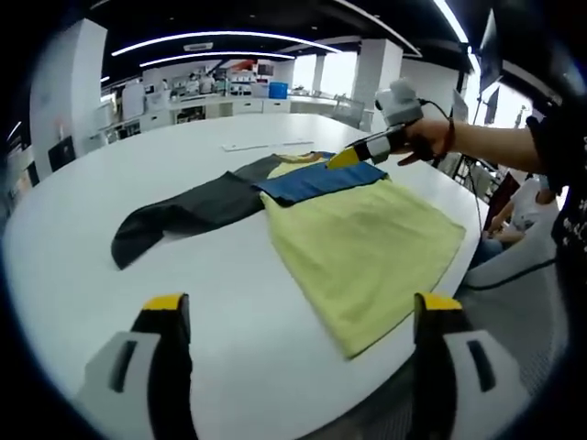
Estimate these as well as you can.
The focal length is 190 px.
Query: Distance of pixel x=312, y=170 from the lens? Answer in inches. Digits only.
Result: 16.6
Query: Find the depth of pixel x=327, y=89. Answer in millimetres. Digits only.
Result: 4684
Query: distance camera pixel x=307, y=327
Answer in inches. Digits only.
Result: 6.6
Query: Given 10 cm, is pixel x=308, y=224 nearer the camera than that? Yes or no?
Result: no
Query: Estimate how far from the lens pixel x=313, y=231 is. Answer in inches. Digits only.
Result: 10.8
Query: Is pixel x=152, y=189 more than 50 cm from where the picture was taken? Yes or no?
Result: no
